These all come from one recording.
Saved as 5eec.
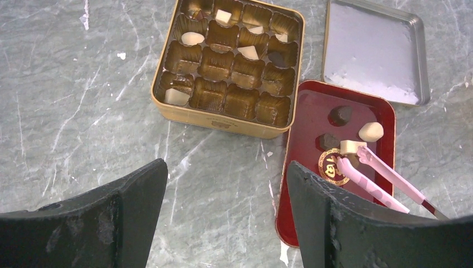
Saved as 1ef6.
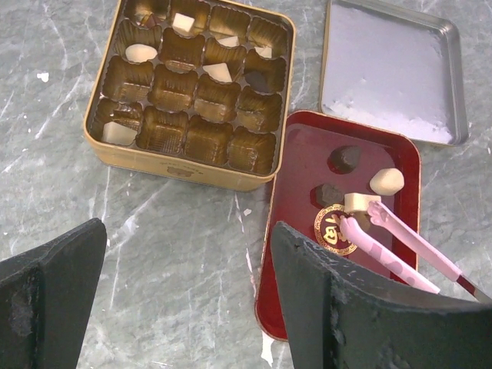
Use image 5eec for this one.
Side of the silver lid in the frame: right.
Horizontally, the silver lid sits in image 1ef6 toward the right.
